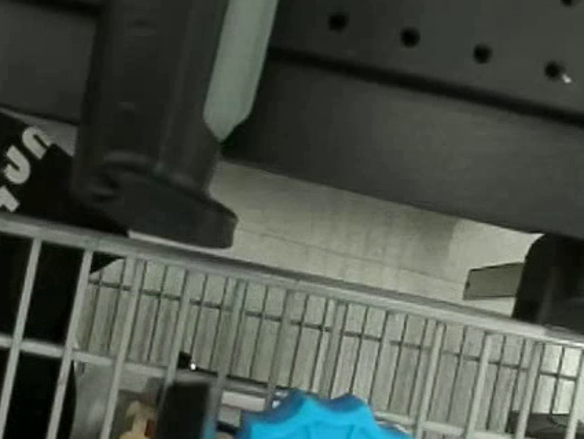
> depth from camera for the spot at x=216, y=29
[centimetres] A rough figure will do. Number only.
31
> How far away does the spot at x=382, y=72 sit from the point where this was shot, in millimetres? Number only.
353
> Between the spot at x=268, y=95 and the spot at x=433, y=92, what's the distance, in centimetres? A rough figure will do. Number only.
6
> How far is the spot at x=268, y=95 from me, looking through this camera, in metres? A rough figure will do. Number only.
0.36
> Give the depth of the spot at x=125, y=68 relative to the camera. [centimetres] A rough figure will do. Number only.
31
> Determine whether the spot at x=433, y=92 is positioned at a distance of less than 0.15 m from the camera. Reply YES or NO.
NO.
